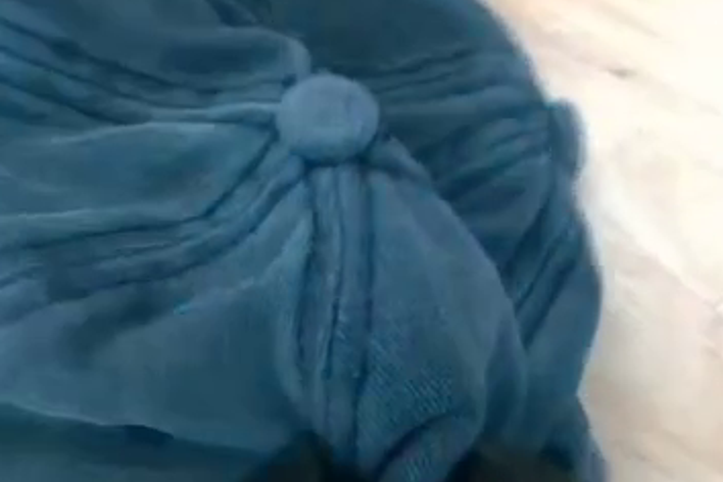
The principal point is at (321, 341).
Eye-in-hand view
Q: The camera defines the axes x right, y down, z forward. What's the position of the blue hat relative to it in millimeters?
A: (-30, -20, 115)
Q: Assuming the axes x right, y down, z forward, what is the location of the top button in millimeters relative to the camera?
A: (1, -39, 114)
